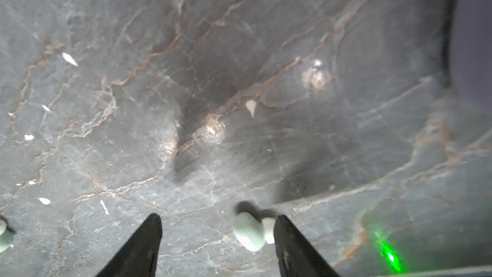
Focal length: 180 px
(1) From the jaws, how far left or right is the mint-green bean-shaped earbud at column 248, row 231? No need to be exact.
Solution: Right 2 cm.
